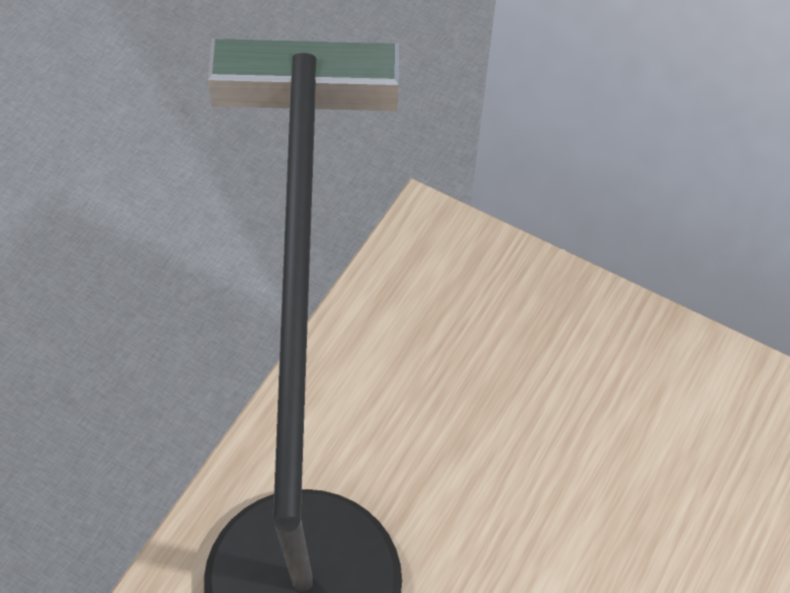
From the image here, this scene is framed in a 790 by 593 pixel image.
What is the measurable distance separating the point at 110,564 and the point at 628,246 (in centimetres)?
94.0

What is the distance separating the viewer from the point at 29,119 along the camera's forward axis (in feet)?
7.347

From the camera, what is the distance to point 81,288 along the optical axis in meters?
2.074

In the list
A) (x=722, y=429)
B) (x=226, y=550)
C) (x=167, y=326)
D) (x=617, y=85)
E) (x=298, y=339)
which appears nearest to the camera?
(x=298, y=339)

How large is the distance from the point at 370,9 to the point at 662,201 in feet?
4.427

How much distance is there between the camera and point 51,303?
2058 millimetres

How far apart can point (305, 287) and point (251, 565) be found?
24.2 centimetres

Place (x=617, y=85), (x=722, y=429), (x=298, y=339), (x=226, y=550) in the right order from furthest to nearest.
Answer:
(x=617, y=85) > (x=722, y=429) > (x=226, y=550) > (x=298, y=339)

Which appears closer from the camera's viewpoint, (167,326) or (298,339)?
(298,339)

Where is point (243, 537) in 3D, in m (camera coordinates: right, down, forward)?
(-0.087, 0.138, 0.846)

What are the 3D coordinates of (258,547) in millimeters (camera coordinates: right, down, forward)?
(-78, 144, 843)

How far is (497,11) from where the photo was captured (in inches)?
41.62

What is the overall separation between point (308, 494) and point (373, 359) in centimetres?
11.2

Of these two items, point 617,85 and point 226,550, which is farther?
point 617,85

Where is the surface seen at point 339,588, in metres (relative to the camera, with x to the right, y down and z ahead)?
(-0.032, 0.165, 0.831)

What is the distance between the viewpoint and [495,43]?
1.084 meters

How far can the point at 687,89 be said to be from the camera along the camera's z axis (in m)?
1.017

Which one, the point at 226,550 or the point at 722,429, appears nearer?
the point at 226,550

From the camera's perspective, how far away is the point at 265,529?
33.45 inches

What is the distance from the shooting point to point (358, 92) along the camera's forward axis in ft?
2.298

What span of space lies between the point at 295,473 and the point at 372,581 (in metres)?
0.223

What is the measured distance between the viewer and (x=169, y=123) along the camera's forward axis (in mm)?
2244

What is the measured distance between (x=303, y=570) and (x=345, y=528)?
3.99 inches
